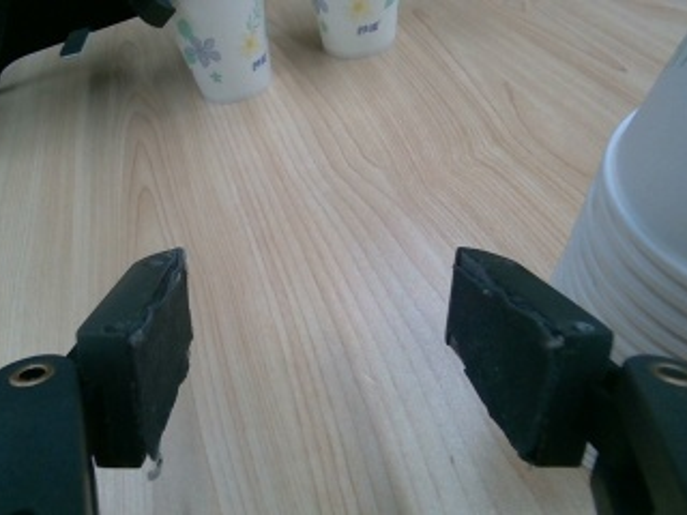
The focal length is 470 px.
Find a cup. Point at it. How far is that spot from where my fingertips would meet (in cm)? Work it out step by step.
Where the fingertips would meet: pixel (319, 284), depth ~ 11.2 cm
Cup: pixel (222, 33), depth ~ 28.4 cm
Ahead = object depth - fingertip depth = 28.4 - 11.2 = 17.2 cm
Right of the fingertips ~ -4.6 cm
Down from the fingertips ~ -14.3 cm
Total distance = sqrt(ahead**2 + right**2 + down**2) = sqrt(17.2**2 + (-4.6)**2 + (-14.3)**2) = 22.8 cm
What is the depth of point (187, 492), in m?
0.169
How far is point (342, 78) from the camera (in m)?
0.314
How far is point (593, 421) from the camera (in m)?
0.068
